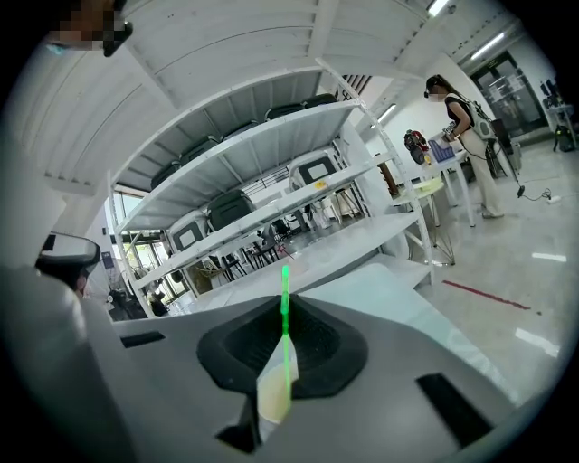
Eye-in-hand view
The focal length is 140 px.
Question: Which has the larger distance to the camera, pixel (174,181) or pixel (348,158)?
Answer: My answer is pixel (348,158).

Question: Find the real distance, not the image one, between pixel (195,270) and pixel (174,181). I need it in m.
Answer: Somewhere around 1.56 meters.

Question: Is pixel (195,270) located more distant from the camera compared to pixel (322,149)?
Answer: Yep

Question: Estimate the camera's range to pixel (400,165). I need it in m.
Answer: 0.70 meters.

Question: whether pixel (380,204) is farther from the viewer than pixel (280,233)
Answer: Nope

Question: Estimate the true distance between pixel (400,165) and pixel (348,158). I need it in m.
Answer: Close to 0.61 meters.

